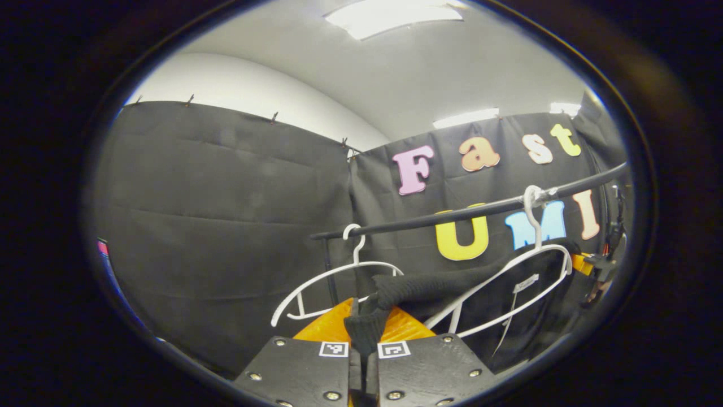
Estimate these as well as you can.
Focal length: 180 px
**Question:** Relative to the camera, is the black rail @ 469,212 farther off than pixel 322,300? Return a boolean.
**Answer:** false

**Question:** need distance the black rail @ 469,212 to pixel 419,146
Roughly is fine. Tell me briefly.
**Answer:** Looks like 41 in.

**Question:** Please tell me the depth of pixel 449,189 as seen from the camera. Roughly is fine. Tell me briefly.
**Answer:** 38 in.

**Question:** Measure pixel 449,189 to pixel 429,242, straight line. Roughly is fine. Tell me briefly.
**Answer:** They're about 14 in apart.

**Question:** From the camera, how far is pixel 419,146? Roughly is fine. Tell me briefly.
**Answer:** Pixel 419,146 sits about 44 in away.

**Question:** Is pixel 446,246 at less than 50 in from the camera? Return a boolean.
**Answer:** true

